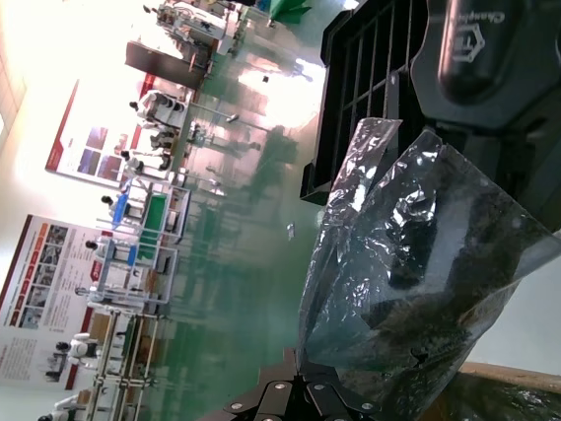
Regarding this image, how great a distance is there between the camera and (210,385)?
3.56 meters

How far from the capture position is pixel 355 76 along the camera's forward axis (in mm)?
624

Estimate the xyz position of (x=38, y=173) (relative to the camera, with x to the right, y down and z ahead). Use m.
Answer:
(-4.080, -0.633, 6.493)

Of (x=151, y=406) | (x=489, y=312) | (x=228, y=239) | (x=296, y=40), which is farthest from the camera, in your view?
(x=151, y=406)

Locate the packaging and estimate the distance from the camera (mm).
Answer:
(411,270), 160 mm

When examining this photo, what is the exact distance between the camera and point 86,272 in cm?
624.9

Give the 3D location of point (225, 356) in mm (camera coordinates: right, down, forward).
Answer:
(-493, 1305, 3424)

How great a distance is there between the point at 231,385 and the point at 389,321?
3308 millimetres

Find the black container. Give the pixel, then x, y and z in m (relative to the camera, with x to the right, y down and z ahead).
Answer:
(362, 94), at (0.125, -0.178, 0.596)

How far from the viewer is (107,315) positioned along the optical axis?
5946 millimetres

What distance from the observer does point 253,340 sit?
297.0 cm

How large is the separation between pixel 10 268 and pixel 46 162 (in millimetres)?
1849

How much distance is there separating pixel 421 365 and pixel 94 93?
7877 millimetres

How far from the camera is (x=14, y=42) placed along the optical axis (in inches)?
230.53

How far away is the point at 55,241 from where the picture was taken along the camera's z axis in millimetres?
6224

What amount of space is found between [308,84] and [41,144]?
18.034 feet

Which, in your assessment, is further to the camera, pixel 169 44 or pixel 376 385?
pixel 169 44

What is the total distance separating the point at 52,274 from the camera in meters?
6.09

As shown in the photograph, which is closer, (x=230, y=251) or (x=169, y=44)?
(x=230, y=251)
